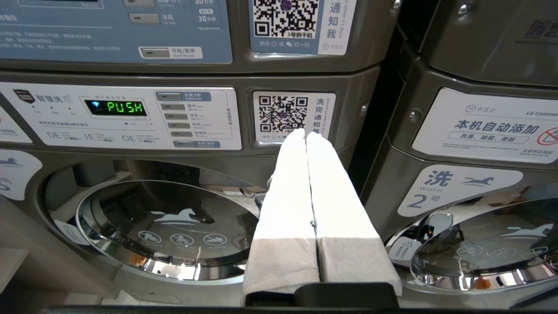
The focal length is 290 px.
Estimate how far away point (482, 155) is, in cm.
39.8
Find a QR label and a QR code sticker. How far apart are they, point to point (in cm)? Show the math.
QR label: at (287, 111), depth ≈ 35.9 cm
QR code sticker: at (285, 18), depth ≈ 27.2 cm
Offset in the image plane ≈ 7.5 cm
Depth offset = 35.9 - 27.2 = 8.7 cm
Total distance = √(offset in the image plane² + depth offset²) = √(7.5² + 8.7²) = 11.5 cm
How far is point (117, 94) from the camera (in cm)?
33.3
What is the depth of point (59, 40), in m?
0.285
